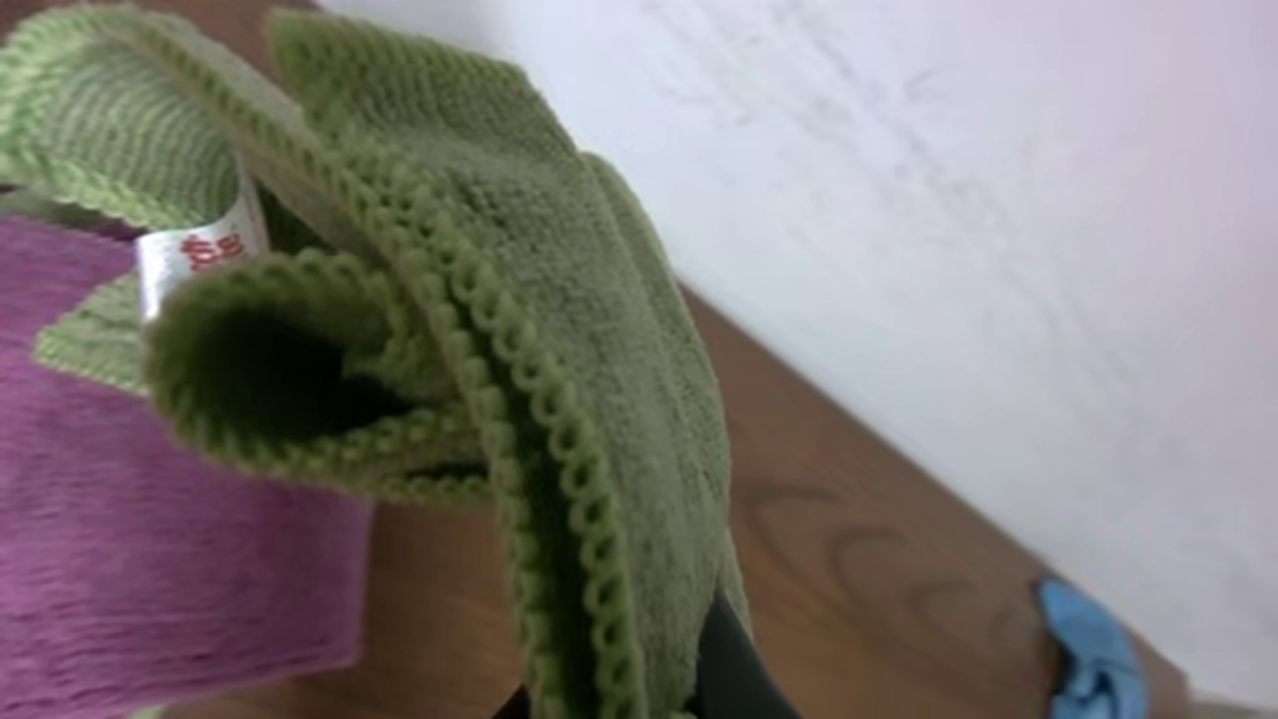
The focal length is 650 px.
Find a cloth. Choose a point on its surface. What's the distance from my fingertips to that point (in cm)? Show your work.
Where the fingertips would meet: pixel (637, 590), depth ≈ 9.5 cm
Cloth: pixel (348, 390), depth ≈ 7.7 cm
Forward = object depth - fingertip depth = 7.7 - 9.5 = -1.8 cm
Right of the fingertips ≈ -3.4 cm
Down from the fingertips ≈ -3.0 cm
Straight-line distance = sqrt(forward^2 + right^2 + down^2) = sqrt((-1.8)^2 + (-3.4)^2 + (-3.0)^2) = 4.9 cm
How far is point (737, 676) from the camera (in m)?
0.061
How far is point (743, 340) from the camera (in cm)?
43.0
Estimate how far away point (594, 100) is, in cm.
33.3
